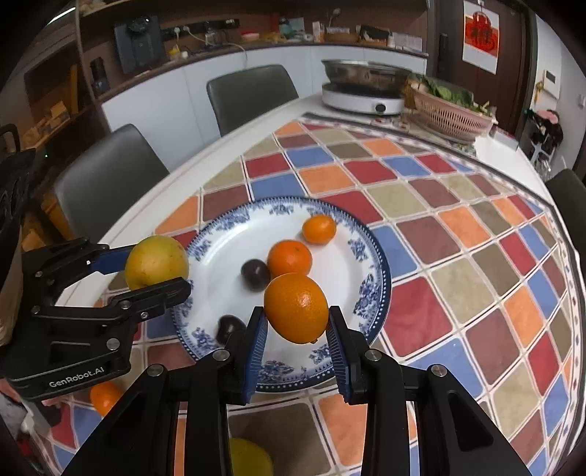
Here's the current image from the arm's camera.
Measured in 3D, the distance from the spot at (353, 103) to the spot at (118, 143) is 0.716 m.
Given the spot at (227, 122) and the spot at (259, 177), the farther one from the lens is the spot at (227, 122).
Of the spot at (118, 143) and the spot at (117, 309), the one farther from the camera is the spot at (118, 143).
The distance between the camera and the spot at (353, 103) comes out to 0.470 m.
